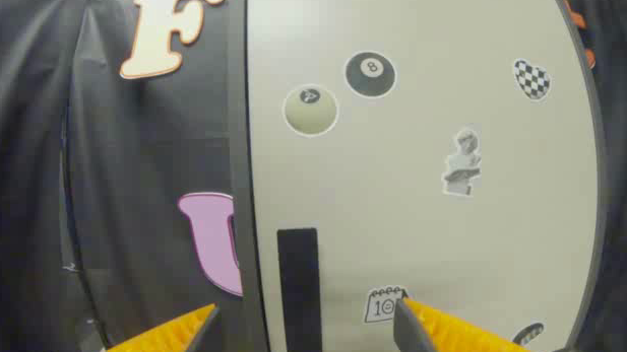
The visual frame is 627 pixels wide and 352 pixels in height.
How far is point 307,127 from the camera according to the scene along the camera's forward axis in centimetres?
26.3

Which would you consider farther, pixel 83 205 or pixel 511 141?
pixel 83 205

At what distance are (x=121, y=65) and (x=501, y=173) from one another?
0.83 meters

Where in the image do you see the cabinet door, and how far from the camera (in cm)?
(420, 205), 26.3 cm

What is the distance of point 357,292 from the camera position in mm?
262

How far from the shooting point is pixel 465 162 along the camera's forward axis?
26.4cm

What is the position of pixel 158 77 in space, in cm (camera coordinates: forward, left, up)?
(68.4, 36.0, 26.3)

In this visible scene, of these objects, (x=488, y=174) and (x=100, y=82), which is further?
(x=100, y=82)

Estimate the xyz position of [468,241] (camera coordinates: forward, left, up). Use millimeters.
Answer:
(263, -136, -66)

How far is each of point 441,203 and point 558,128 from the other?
6.40 inches

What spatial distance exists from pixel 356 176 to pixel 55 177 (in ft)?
2.49

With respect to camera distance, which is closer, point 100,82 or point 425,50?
point 425,50

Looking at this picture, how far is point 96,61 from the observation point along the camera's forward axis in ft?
2.22

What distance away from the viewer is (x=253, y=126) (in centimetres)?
26.2

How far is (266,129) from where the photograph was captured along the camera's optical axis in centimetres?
26.2

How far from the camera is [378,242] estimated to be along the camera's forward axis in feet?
0.86

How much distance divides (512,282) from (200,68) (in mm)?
728

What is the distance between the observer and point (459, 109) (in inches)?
10.44
